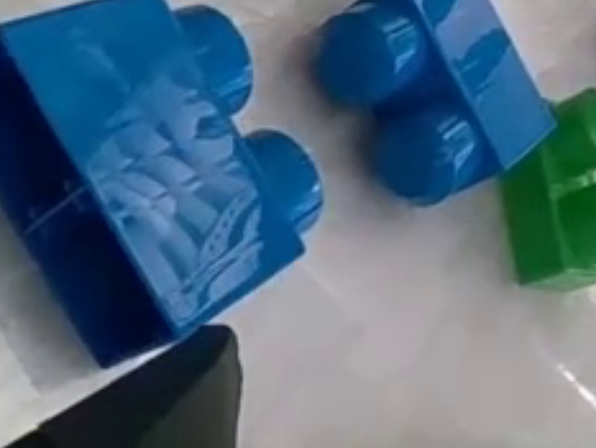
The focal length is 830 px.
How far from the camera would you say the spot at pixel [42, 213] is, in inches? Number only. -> 6.5
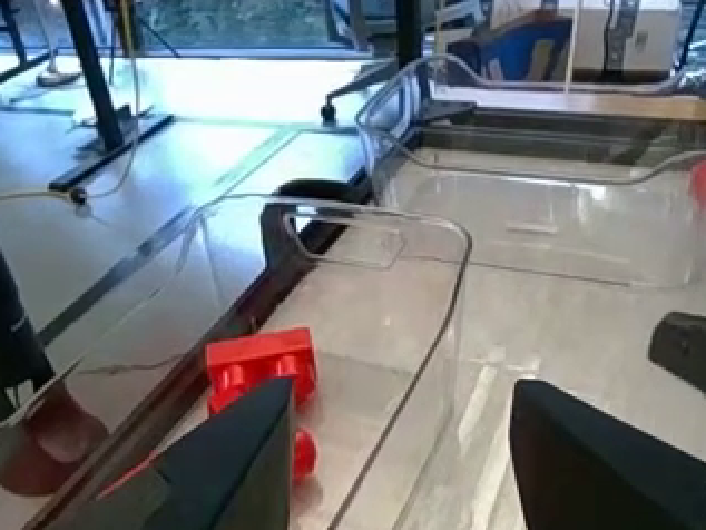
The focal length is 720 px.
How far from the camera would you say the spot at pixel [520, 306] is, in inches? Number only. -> 19.6
